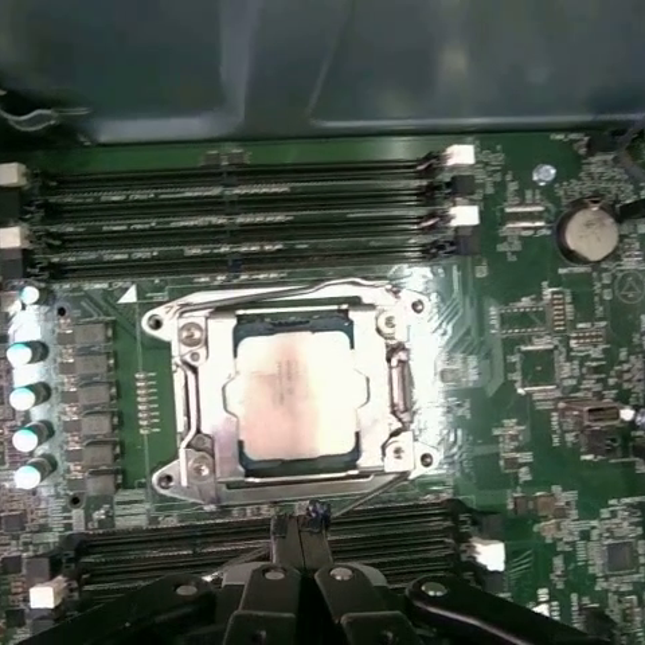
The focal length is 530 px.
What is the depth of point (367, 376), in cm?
18.8
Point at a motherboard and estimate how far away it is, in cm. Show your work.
Position in the image: (114, 355)
Edges: (253, 143), (254, 550)
Size in pixels = sqrt((254 - 253)**2 + (550 - 143)**2) = 407 px
True size ~ 14.5 cm
Distance = focal length * true size / size in pixels = 530 * 14.5 / 407 = 18.9 cm
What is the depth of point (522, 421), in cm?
20.0
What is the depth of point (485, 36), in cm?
13.4
